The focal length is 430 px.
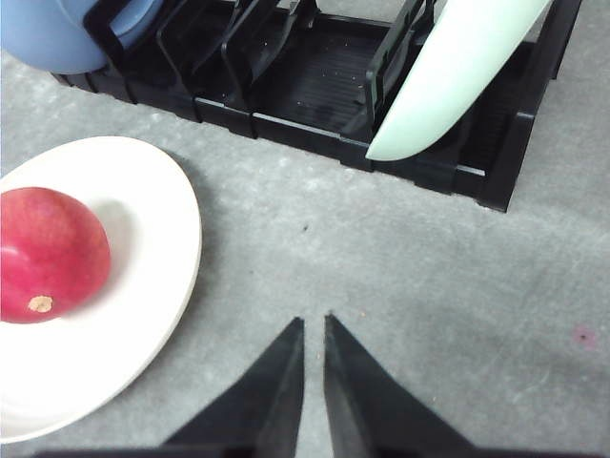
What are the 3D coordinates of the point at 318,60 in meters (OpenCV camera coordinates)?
(0.004, -0.127, 0.328)

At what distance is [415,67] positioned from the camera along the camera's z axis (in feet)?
0.49

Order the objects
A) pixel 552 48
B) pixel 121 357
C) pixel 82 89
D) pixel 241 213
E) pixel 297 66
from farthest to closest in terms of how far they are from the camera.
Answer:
1. pixel 82 89
2. pixel 297 66
3. pixel 241 213
4. pixel 121 357
5. pixel 552 48

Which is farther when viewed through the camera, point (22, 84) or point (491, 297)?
point (22, 84)

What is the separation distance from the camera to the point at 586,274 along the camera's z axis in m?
0.22

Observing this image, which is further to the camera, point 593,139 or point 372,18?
point 372,18

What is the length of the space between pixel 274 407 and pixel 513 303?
7.22 inches

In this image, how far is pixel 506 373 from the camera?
210 mm

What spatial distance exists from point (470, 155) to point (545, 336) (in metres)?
0.10

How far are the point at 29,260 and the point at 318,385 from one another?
16.2cm

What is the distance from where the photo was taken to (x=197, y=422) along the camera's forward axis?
0.242 ft

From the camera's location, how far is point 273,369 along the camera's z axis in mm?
92

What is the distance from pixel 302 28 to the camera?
33.1 cm

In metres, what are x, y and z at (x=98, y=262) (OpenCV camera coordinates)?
(-0.126, 0.021, 0.254)

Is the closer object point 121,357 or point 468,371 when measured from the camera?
point 468,371

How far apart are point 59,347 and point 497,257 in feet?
0.88

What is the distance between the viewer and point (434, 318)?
0.23 m

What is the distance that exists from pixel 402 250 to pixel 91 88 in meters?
0.31

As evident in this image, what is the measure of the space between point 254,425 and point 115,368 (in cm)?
20.7

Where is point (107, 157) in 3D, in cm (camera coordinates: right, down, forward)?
(-15.2, -5.2, 32.0)

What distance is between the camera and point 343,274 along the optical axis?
252 mm

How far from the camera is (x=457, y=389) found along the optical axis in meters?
0.21

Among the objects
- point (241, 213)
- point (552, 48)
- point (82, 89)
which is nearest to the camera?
point (552, 48)
